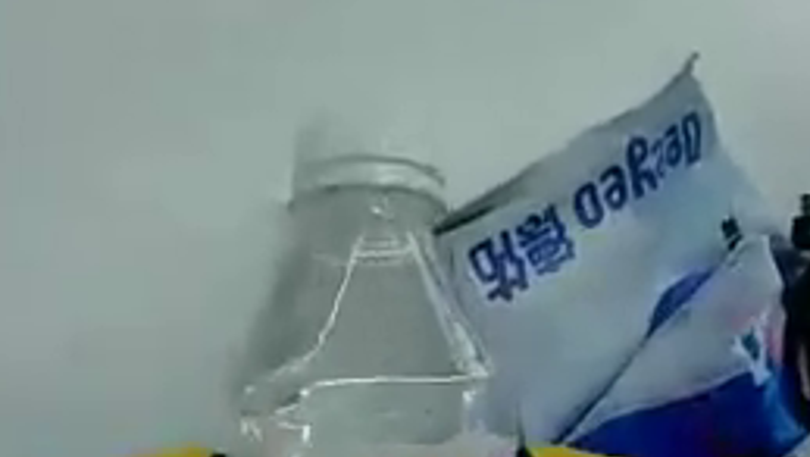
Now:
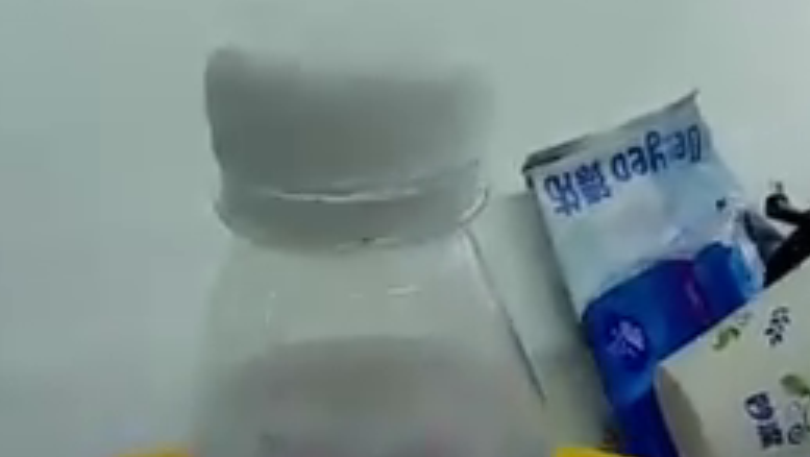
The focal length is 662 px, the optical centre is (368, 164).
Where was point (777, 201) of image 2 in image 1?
[806, 226]
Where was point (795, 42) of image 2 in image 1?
out of view
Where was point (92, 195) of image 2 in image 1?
out of view
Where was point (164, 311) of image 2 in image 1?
out of view
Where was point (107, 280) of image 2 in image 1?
out of view
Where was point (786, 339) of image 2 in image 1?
out of view
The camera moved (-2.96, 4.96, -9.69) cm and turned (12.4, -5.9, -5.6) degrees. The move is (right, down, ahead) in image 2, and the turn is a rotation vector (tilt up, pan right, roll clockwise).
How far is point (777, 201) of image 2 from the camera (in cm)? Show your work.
In image 1: (806, 226)
Lens distortion: too large to triangulate
Estimated depth ≈ 24.4 cm
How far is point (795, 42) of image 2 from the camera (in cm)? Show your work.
In image 1: out of view, so can't triangulate
Estimated depth ≈ 35.3 cm
